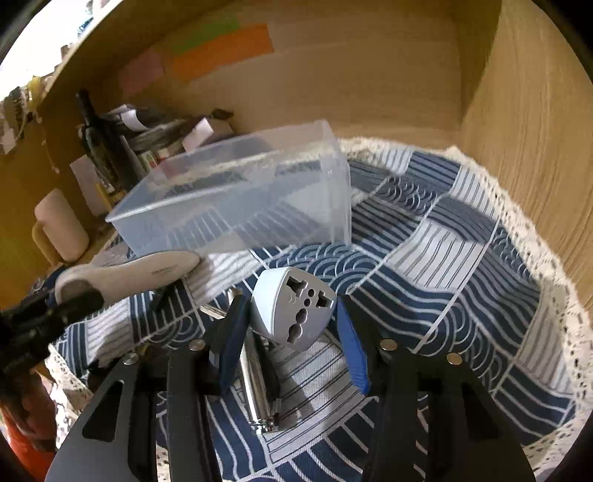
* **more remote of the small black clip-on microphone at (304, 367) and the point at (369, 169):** no small black clip-on microphone in view
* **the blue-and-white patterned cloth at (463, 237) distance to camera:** 6.5 inches
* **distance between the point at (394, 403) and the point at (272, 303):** 2.6 inches
